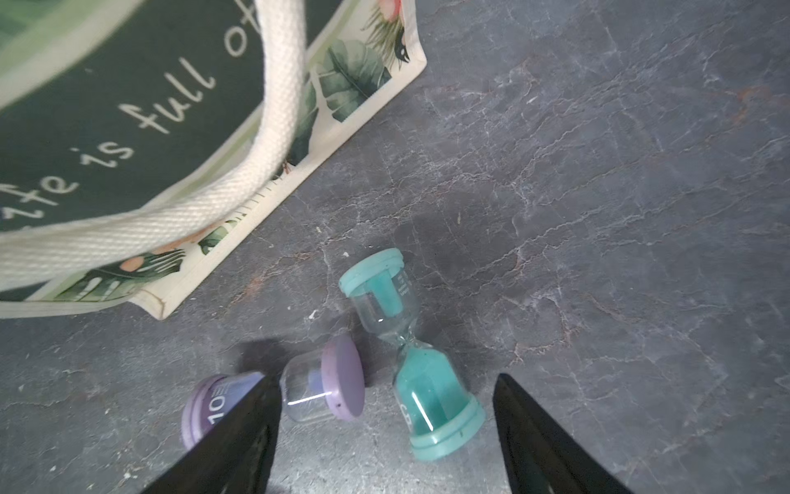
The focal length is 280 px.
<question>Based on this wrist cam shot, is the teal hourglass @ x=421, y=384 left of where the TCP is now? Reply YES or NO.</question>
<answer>NO.</answer>
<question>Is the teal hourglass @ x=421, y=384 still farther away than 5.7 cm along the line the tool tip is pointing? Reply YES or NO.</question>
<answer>NO.</answer>
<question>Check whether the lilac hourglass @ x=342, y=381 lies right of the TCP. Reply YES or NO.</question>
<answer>NO.</answer>
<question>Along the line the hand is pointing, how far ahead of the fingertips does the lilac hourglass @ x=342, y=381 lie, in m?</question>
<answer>That'd be 0.040 m.</answer>
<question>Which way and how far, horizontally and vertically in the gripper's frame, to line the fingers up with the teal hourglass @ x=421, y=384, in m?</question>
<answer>In the end effector's frame, pointing the fingers straight at the teal hourglass @ x=421, y=384 calls for a shift of 0.016 m right and 0.039 m down.</answer>
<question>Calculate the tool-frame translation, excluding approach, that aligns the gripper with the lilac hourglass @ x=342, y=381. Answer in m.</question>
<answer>It's 0.027 m left and 0.043 m down in the gripper's frame.</answer>
